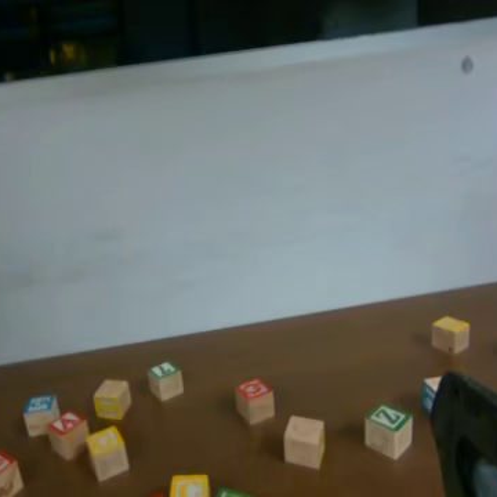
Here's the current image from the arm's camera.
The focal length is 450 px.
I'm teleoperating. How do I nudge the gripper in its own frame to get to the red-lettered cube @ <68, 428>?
left by 117 mm; down by 288 mm; forward by 254 mm
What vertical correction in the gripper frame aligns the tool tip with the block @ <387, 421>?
down by 244 mm
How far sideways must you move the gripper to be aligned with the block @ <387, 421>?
right by 184 mm
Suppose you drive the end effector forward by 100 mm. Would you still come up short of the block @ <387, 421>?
yes
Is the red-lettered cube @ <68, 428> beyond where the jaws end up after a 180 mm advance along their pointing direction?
yes
